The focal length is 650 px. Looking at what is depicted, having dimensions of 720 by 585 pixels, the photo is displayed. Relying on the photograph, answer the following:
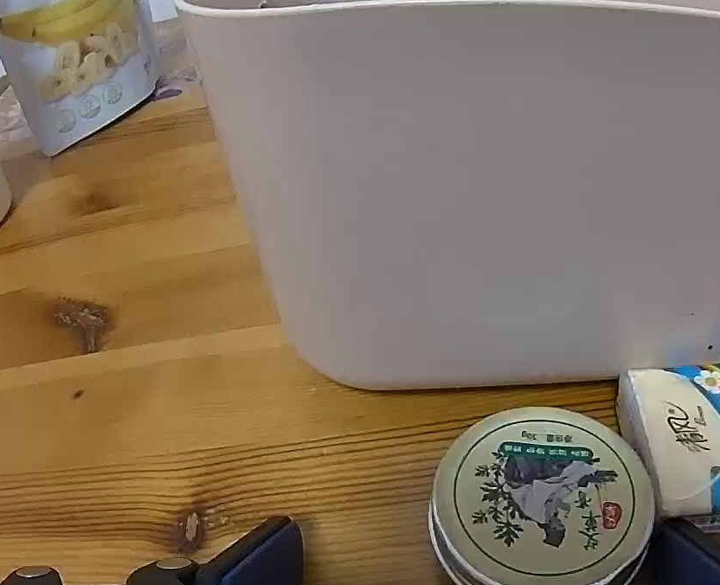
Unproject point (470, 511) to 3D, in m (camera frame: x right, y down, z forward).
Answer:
(0.024, 0.049, 0.137)

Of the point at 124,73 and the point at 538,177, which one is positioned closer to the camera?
the point at 538,177

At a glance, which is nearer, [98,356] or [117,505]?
[117,505]

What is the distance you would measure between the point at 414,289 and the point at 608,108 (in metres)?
0.060

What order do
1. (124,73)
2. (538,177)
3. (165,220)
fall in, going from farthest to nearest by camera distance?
(124,73) → (165,220) → (538,177)

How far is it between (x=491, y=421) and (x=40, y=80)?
13.00 inches

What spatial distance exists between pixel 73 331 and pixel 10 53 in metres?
0.197

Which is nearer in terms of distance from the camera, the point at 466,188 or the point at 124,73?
the point at 466,188

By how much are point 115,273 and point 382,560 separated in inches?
6.67

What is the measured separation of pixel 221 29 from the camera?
0.345 ft

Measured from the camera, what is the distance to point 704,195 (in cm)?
11.7

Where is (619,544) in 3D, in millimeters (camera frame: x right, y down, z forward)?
(56, 55, 125)

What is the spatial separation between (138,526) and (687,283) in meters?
0.161

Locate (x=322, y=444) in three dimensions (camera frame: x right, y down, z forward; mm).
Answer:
(-11, 43, 183)

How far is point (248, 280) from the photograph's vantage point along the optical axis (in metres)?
0.241

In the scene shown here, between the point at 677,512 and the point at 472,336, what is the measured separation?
6.5cm

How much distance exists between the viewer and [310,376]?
202 mm

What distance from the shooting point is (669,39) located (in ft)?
0.304

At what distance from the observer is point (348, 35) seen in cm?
9.9

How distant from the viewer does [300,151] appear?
0.120m

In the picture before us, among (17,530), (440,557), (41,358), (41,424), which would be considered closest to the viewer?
(440,557)

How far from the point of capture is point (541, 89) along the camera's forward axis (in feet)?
0.339

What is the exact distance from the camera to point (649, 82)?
9.9 centimetres
